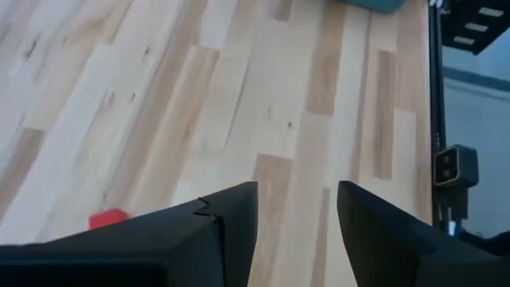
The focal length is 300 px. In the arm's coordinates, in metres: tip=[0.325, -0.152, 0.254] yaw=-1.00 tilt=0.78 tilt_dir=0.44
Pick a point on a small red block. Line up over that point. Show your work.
Small red block: pixel (114, 215)
Where the gripper would land: (251, 252)
Offset right in the picture ≈ -0.152 m
Offset up in the picture ≈ 0.036 m
Picture right, in the arm's axes = (cos(yaw), sin(yaw)) = (cos(-1.00), sin(-1.00)) = (0.540, -0.841)
Picture up, in the arm's axes = (-sin(yaw), cos(yaw)) = (0.841, 0.540)
Move = offset right × picture right + offset up × picture up = -0.152 × (0.540, -0.841) + 0.036 × (0.841, 0.540) = (-0.052, 0.147) m
New position = tip + move = (0.325, -0.152) + (-0.052, 0.147) = (0.273, -0.005) m
Length of the move = √((-0.052)² + 0.147²) = 0.156 m
Lined up before the move (within 0.02 m)? 0.156 ≥ 0.02, so no
